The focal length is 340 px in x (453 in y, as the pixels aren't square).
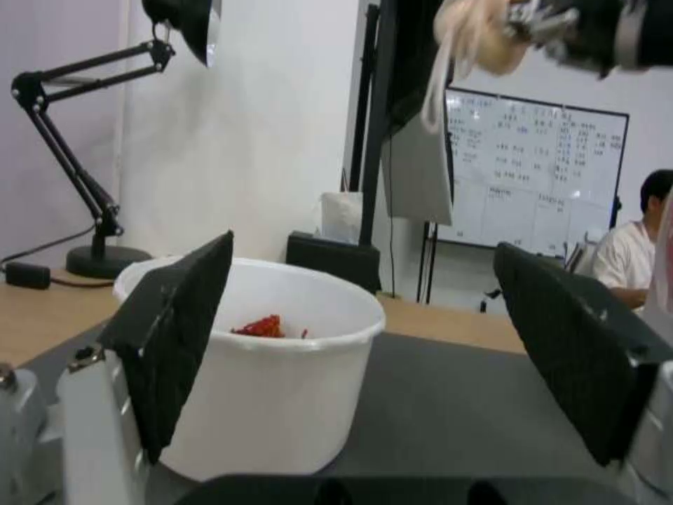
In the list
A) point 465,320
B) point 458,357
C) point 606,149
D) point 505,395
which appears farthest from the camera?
point 606,149

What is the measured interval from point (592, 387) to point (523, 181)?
10.557 feet

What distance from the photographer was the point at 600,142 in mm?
2847

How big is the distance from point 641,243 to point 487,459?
232.0 centimetres

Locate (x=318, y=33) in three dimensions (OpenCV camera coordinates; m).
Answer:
(-0.044, -0.395, 0.818)

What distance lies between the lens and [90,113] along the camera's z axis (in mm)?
781

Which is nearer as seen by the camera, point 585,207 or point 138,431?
point 138,431

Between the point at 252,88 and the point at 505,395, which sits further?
the point at 252,88

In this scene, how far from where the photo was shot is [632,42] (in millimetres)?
246

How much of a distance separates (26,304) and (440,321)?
2.279 ft

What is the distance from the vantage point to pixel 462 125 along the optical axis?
281.7 cm

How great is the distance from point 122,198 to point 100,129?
0.413 ft

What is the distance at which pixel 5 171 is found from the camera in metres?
0.80

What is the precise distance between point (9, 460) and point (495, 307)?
345.3 centimetres

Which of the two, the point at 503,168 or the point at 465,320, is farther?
the point at 503,168

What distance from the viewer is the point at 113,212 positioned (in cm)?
67.5

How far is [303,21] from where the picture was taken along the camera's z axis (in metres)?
0.81

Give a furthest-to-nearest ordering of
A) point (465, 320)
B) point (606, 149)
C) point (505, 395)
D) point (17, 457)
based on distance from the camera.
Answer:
point (606, 149) > point (465, 320) > point (505, 395) > point (17, 457)

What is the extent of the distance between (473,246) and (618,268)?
1.11 meters

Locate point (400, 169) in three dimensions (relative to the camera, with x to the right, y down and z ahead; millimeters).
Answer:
(379, -367, 2017)

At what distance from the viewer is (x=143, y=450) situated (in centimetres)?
7.8

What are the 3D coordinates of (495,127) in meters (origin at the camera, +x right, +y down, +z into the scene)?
(1.327, -0.777, 2.823)

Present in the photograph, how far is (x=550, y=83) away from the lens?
2.86 m
